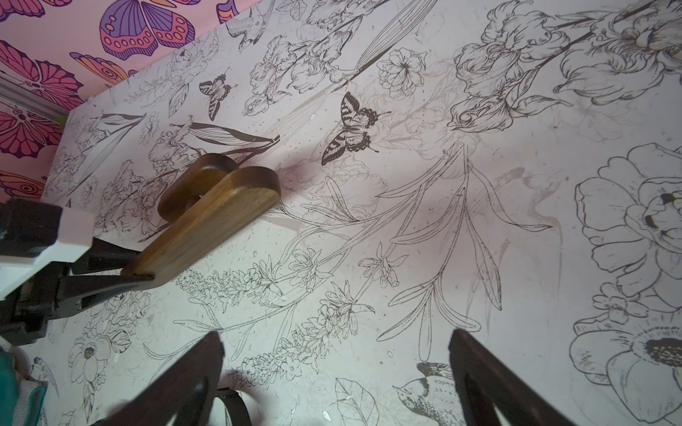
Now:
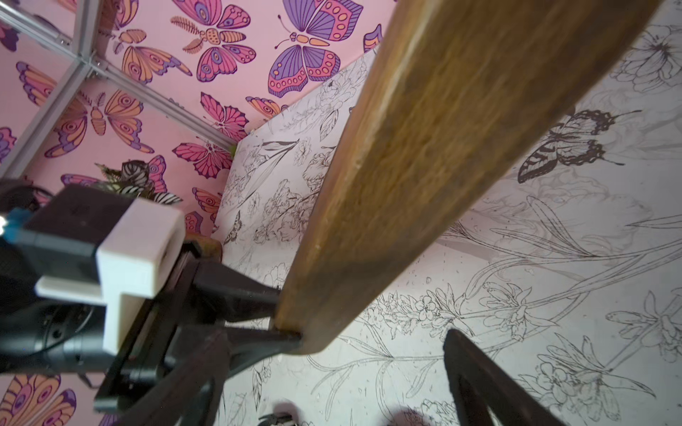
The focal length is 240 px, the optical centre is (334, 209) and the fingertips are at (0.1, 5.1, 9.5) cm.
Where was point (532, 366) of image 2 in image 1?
[316, 310]
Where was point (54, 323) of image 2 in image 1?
out of view
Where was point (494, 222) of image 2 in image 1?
[304, 198]
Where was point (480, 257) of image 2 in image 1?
[292, 229]
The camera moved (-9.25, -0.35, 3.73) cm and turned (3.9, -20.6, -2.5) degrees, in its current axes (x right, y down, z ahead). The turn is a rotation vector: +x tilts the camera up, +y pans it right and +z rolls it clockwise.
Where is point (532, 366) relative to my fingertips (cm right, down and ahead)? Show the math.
Match in image 1: (316, 310)
Lens distortion: small
Corrected for the turn = (316, 310) rotated by (-3.9, 20.6, 2.5) degrees = (400, 335)
Parallax in x = 400 - 532 = -132 px
Pixels from centre = 400 - 334 = 66 px
Depth = (focal length × move right - pixels from centre × move ahead) / parallax = (240 × (-9.25) - 66 × 3.73) / (-132) = (-2220 - 246.18) / (-132) = -2466.18 / (-132) = 18.7 cm
Right of the camera ≈ 15.5 cm
Down from the camera ≈ 11.5 cm
Offset = (right, down, depth) - fingertips = (15.5, 11.5, 18.7) - (0.1, 5.1, 9.5) = (15.4, 6.4, 9.2) cm
Would the fingertips close on that exact spot? no
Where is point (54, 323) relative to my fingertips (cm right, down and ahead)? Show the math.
Match in image 1: out of view, so can't triangulate
Depth ≈ 15.2 cm
Right of the camera ≈ -17.8 cm
Down from the camera ≈ 6.8 cm
Offset = (right, down, depth) - fingertips = (-17.8, 6.8, 15.2) - (0.1, 5.1, 9.5) = (-17.9, 1.7, 5.7) cm
Would the fingertips close on that exact spot? no
